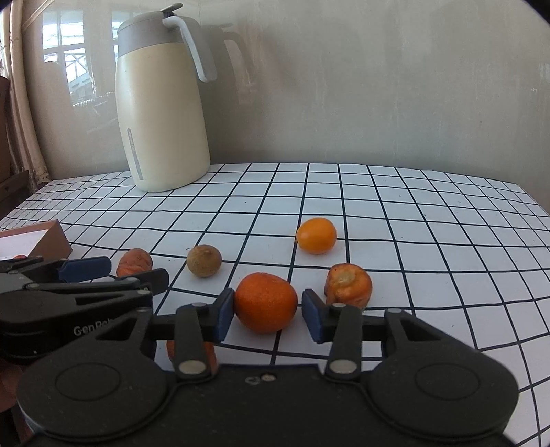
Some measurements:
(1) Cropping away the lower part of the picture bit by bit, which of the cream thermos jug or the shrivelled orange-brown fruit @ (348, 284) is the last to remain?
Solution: The cream thermos jug.
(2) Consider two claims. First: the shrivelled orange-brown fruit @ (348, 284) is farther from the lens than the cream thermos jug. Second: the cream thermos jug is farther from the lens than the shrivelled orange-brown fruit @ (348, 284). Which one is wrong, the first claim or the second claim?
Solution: The first claim.
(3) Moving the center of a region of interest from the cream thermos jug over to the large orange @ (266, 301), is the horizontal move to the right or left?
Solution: Right.
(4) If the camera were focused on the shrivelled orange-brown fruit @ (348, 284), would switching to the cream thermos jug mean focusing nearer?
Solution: No.
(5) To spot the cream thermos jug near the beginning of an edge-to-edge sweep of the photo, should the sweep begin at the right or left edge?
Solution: Left.
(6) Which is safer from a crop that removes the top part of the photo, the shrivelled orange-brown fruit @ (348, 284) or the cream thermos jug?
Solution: The shrivelled orange-brown fruit.
